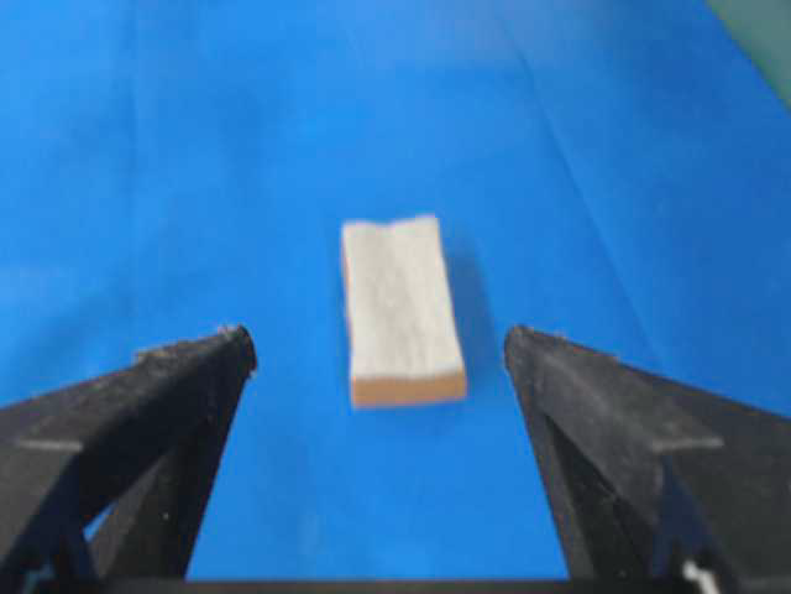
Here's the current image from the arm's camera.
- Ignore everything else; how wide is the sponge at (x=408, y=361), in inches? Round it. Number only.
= 2
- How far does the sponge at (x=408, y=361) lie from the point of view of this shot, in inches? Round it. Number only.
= 15
